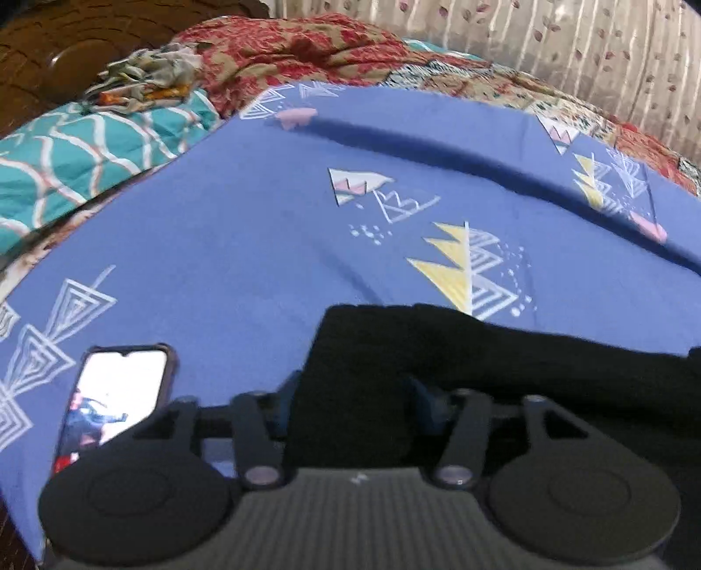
| distance from camera to the point at <430, 93> | 49.9 cm |
| the point at <281, 327> depth | 19.8 cm |
| far object the point at <335, 196> vs the point at <282, 254> | the point at <335, 196> |
